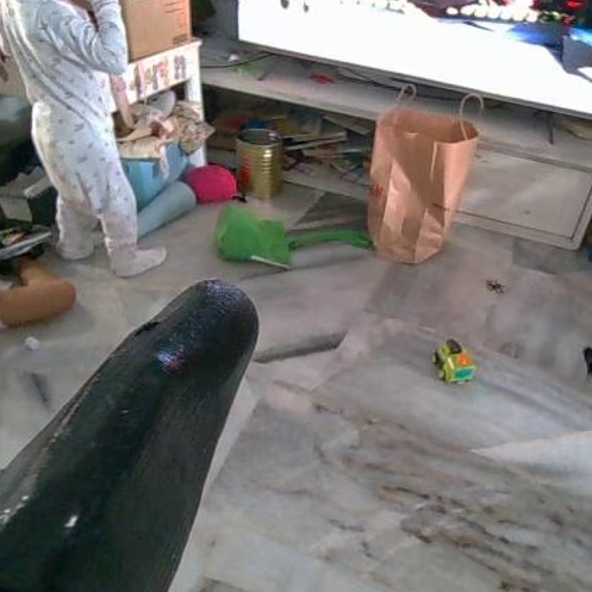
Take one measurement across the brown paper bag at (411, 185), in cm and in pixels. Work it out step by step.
True size: about 24.5 cm
Endpoints: (370, 179), (462, 194)
Size in the image = sqrt((462 - 370)^2 + (194 - 179)^2) = 93 px
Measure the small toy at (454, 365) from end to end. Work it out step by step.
True size: about 9.0 cm
Endpoints: (445, 342), (462, 382)
Size in the image = sqrt((462 - 445)^2 + (382 - 342)^2) = 43 px
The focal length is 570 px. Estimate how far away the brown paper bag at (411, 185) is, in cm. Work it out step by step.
Distance from the camera = focal length * true size / size in the image = 570 * 24.5 / 93 = 150.2 cm
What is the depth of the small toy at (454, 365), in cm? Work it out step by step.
Distance from the camera = focal length * true size / size in the image = 570 * 9.0 / 43 = 119.3 cm
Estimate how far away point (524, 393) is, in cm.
120.2
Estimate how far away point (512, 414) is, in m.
1.150
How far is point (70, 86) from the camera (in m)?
1.122
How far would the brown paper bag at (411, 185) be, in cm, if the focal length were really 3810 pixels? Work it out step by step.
Distance from the camera = focal length * true size / size in the image = 3810 * 24.5 / 93 = 1003.7 cm
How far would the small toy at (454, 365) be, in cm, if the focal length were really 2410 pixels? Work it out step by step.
Distance from the camera = focal length * true size / size in the image = 2410 * 9.0 / 43 = 504.4 cm
